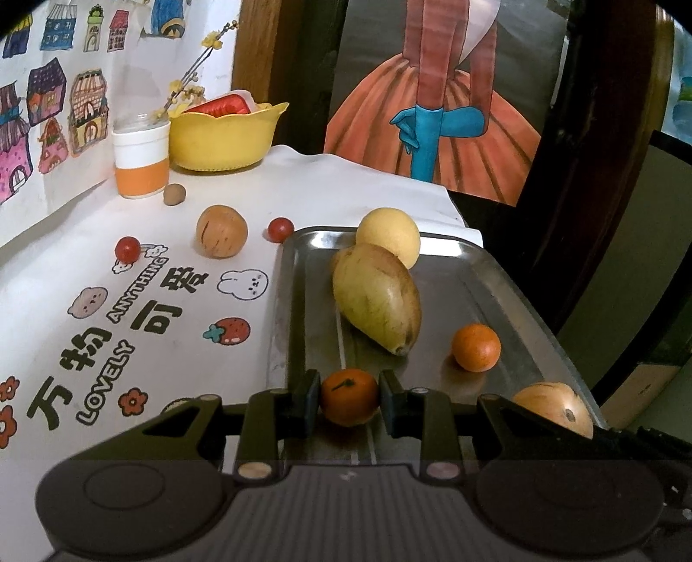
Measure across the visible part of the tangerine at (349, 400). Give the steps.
True size ≈ 2.8 cm
Opposite edges: (349, 368), (349, 427)
Apparent size = 427 − 368 = 59 px
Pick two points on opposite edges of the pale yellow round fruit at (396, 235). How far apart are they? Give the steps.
True size ≈ 5.1 cm
Opposite edges: (362, 220), (420, 247)
Apparent size = √((420 − 362)² + (247 − 220)²) = 64 px
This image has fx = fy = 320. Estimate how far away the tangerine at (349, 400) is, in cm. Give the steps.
Distance = focal length × true size ÷ apparent size = 320 × 2.8 ÷ 59 = 15.2 cm
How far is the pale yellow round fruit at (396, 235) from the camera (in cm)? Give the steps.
Distance = focal length × true size ÷ apparent size = 320 × 5.1 ÷ 64 = 25.5 cm
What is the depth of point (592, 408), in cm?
15.6
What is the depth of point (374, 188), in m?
0.467
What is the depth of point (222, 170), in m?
0.435
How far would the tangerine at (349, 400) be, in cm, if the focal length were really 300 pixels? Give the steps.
Distance = focal length × true size ÷ apparent size = 300 × 2.8 ÷ 59 = 14.2 cm
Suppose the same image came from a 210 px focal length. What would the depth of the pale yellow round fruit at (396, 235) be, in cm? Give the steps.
Distance = focal length × true size ÷ apparent size = 210 × 5.1 ÷ 64 = 16.7 cm
